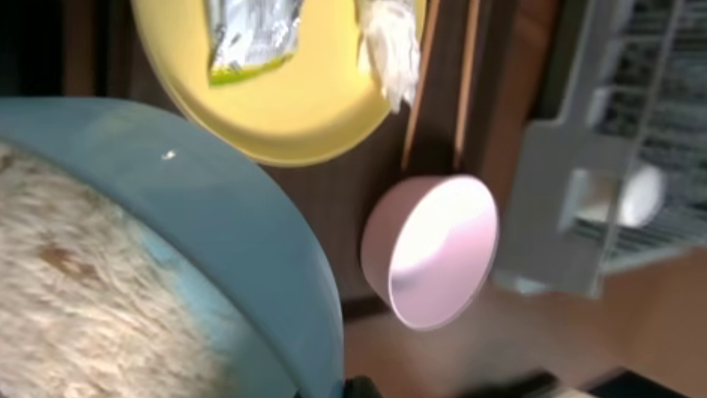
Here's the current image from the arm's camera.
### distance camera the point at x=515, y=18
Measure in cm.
Its depth is about 41.5 cm.

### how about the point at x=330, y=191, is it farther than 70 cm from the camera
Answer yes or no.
No.

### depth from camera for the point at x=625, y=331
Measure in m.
Looks like 0.836 m.

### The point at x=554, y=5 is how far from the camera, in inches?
Estimated at 17.9 in.

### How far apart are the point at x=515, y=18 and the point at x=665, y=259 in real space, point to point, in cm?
Around 67.2 cm, point to point.

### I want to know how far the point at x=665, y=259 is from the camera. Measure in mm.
Depth: 875 mm.

